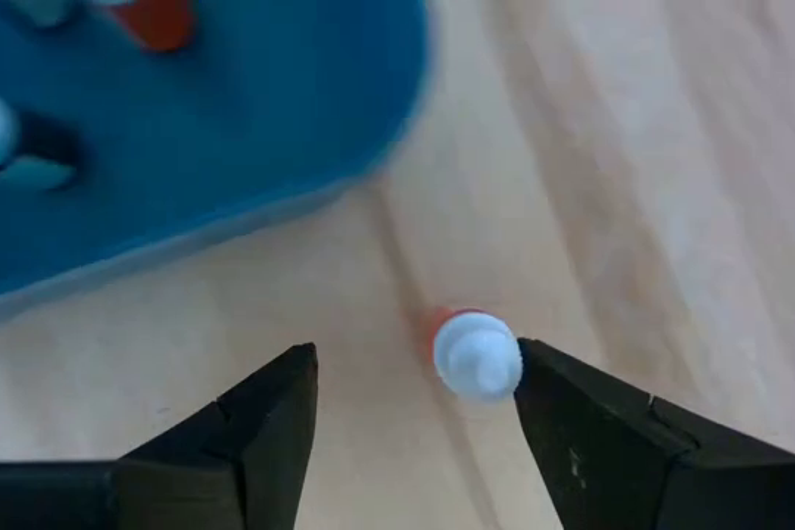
Question: Is the orange bottle located at (159, 21) leftwards compared to the claw? (yes/no)
Answer: yes

Question: Would the orange bottle located at (159, 21) remain out ahead of the end effector after it moves 0.06 metres forward? (yes/no)
Answer: no

